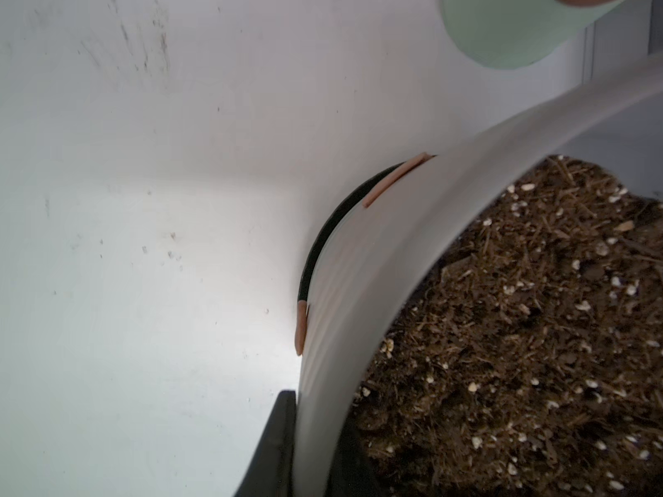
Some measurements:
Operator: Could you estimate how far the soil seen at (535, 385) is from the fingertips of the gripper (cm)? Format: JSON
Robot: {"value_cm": 12.9}
